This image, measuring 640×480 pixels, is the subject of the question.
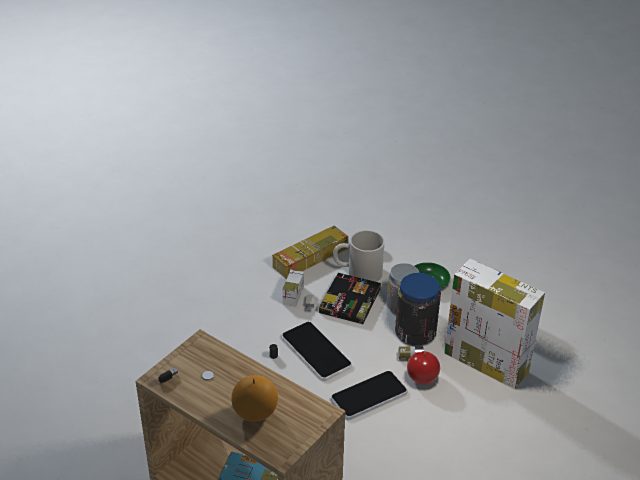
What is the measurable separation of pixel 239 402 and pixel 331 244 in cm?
78.0

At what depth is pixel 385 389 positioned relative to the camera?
1921 millimetres

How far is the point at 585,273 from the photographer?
222.0 cm

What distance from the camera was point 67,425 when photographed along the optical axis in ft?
6.072

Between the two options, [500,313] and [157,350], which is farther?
[157,350]

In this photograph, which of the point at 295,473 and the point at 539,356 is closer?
the point at 295,473

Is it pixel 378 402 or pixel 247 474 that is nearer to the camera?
pixel 247 474

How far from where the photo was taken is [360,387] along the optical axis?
1.925 metres

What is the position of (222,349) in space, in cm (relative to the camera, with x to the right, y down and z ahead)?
(-16.5, 18.5, 166.5)

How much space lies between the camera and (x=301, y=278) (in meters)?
2.128

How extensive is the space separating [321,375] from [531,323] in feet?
1.383

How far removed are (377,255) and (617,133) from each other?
3.084 ft

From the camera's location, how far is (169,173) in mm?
2514

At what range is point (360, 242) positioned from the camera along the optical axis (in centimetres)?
219.9

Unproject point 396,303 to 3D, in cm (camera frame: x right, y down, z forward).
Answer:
(16.2, 13.4, 208.2)

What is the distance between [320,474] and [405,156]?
1196mm

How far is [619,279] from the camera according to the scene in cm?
220.5
